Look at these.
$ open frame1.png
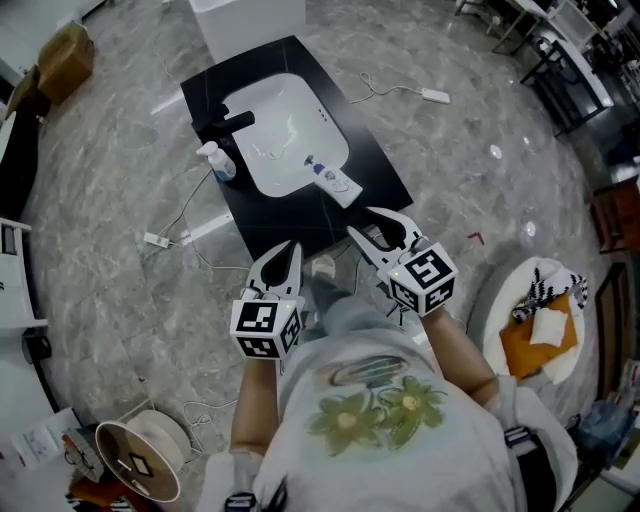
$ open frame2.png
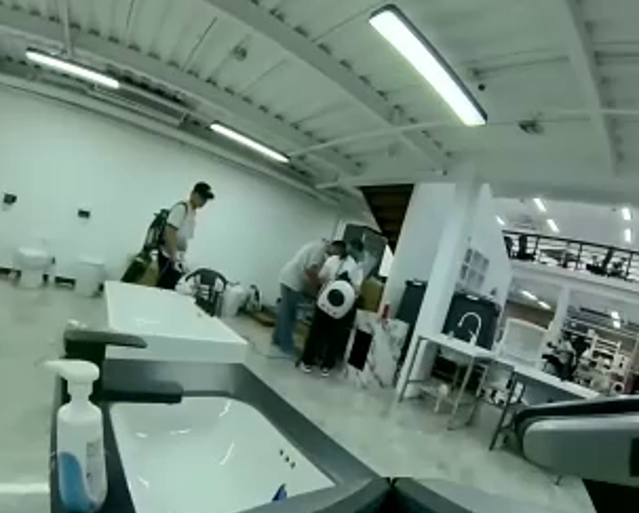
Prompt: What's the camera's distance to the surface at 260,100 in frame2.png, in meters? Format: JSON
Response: {"answer_m": 4.06}

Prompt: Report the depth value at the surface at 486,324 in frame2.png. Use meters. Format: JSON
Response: {"answer_m": 3.09}

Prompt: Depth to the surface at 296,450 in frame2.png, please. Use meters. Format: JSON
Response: {"answer_m": 0.54}

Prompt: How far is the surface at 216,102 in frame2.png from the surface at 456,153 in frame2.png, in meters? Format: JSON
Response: {"answer_m": 2.98}

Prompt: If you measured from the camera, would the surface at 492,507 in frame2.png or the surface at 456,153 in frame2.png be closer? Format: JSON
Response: {"answer": "surface at 492,507 in frame2.png"}

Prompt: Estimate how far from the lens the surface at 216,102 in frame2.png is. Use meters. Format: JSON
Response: {"answer_m": 3.95}

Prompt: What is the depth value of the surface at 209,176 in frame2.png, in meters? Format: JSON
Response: {"answer_m": 5.25}

